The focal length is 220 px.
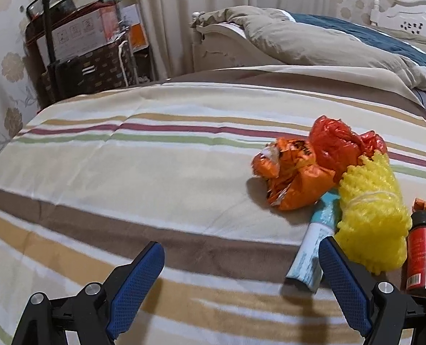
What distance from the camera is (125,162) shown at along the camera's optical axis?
207 mm

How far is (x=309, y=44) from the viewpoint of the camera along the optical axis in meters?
0.43

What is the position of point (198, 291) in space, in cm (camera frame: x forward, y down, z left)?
(11.8, 7.0, 1.0)

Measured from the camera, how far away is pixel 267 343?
91mm

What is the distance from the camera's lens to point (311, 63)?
410 mm

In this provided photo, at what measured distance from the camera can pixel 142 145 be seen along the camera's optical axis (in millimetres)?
225

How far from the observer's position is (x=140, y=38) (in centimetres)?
134.6

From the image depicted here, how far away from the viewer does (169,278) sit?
125 mm

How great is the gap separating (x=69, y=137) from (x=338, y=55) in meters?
0.51

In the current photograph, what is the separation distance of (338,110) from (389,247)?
20.9 centimetres

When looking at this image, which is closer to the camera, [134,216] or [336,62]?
[134,216]

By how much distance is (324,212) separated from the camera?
0.443 ft

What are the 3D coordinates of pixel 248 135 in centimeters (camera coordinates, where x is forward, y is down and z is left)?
(22.1, -3.8, -3.5)

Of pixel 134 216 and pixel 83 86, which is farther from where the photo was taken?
pixel 83 86

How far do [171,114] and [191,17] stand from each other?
1.70 meters

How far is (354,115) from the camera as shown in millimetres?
241

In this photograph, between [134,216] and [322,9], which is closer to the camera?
[134,216]

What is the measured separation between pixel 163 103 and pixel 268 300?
263 millimetres

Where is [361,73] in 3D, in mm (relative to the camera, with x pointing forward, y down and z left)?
(269, -161, -226)

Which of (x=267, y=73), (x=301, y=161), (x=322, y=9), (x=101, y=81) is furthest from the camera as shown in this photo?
(x=322, y=9)

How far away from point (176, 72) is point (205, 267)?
1.94 m

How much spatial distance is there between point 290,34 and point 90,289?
63.8 centimetres

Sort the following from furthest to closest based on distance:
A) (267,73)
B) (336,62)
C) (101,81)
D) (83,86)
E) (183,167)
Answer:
(101,81)
(83,86)
(336,62)
(267,73)
(183,167)
